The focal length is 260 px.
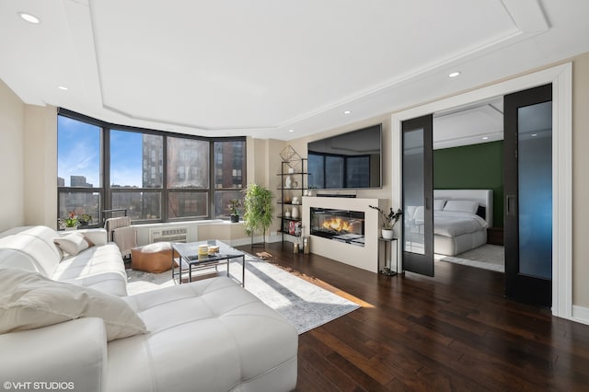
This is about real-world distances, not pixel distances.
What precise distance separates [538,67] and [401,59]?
52.4 inches

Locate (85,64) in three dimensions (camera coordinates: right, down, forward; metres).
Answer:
(-1.99, -1.25, 2.44)

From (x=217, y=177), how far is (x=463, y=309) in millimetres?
4879

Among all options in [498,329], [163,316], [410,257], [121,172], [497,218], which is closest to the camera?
[163,316]

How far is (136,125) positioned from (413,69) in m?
4.60

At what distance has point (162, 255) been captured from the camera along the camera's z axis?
11.8 feet

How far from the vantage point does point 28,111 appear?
3.42 meters

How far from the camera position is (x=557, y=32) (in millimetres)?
1988

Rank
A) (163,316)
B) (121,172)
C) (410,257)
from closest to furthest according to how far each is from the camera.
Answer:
(163,316) → (410,257) → (121,172)

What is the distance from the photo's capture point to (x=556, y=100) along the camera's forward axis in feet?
7.77

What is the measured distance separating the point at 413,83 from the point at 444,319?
2.43 m

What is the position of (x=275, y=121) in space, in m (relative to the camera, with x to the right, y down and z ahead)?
(-0.34, -1.34, 4.62)

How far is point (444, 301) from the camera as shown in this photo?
2.74 metres

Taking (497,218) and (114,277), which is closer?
(114,277)

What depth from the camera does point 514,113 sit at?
2658 mm

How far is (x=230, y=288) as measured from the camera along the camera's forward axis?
1.88 meters

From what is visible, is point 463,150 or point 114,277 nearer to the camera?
point 114,277

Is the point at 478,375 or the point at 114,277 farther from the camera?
the point at 114,277

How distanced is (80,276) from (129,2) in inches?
90.0

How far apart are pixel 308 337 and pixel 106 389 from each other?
146 cm

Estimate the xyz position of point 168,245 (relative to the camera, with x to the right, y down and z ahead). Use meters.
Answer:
(-1.88, 0.74, 3.82)

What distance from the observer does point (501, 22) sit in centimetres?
192

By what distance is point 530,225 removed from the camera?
2.61 metres
